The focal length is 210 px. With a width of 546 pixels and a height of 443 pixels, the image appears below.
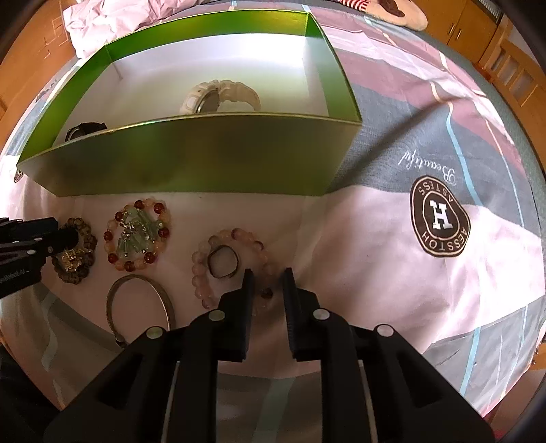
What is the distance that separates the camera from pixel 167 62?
0.647ft

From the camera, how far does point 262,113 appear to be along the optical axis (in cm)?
7.6

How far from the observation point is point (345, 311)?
12.0cm

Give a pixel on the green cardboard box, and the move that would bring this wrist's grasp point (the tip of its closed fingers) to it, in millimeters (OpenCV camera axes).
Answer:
(191,160), offset (-44, -70, -23)

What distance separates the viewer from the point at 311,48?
15.9 centimetres

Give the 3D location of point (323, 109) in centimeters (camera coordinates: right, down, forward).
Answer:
(4.0, -8.4, 13.7)

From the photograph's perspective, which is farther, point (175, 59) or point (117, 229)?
point (175, 59)

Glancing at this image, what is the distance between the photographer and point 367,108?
0.18 meters

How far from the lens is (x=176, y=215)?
0.14 m

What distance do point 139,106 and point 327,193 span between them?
0.22 metres

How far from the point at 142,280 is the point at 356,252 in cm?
14.8

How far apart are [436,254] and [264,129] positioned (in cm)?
16.2

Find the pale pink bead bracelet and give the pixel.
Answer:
[235, 262]

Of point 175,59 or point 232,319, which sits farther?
point 175,59

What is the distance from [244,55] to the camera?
20.2 cm

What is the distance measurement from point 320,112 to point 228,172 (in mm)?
90

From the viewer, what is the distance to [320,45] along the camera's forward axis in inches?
4.95

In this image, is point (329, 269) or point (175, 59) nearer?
point (329, 269)

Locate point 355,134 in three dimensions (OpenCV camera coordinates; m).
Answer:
(0.038, -0.039, 0.083)
